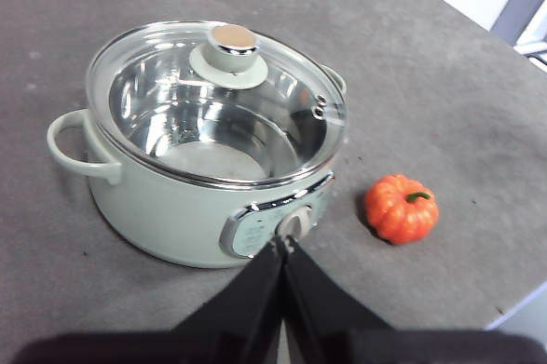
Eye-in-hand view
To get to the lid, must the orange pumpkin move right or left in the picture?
Left
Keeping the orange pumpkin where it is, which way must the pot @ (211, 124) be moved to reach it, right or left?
Right
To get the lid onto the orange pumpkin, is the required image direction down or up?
Down
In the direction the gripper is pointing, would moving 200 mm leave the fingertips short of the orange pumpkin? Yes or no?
Yes
